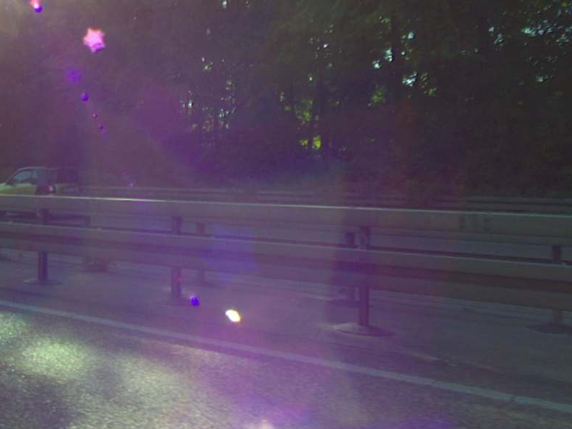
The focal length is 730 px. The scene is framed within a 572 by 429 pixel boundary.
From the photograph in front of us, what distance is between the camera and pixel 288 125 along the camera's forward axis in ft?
85.7

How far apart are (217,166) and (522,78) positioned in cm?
1029

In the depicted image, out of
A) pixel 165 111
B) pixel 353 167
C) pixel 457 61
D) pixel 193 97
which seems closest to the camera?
pixel 457 61

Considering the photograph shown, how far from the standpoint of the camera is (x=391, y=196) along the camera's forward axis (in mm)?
20900

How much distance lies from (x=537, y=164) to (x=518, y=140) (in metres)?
0.85

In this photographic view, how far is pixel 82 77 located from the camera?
25307 millimetres

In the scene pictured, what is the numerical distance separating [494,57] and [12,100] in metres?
19.8

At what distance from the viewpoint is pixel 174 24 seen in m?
23.4

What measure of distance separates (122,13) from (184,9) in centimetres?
228

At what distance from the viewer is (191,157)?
29149 millimetres

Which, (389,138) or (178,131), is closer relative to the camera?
(389,138)

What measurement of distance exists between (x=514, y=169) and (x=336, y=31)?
20.9ft

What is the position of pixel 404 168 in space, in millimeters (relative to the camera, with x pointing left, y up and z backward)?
(-3509, 1421, -23929)

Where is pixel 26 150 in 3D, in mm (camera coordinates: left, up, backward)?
(11918, 2820, -32194)

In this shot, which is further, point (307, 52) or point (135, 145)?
point (135, 145)

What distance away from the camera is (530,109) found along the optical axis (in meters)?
22.4

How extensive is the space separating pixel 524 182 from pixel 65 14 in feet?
61.1

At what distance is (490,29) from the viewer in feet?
75.6

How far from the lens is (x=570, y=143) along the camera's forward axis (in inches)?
840

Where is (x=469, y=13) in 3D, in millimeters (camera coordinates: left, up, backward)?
(-5059, 5577, -22048)

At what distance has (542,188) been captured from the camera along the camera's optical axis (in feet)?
74.1

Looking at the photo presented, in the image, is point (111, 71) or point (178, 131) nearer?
point (111, 71)

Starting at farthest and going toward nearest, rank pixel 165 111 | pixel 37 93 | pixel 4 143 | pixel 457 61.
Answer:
1. pixel 4 143
2. pixel 37 93
3. pixel 165 111
4. pixel 457 61
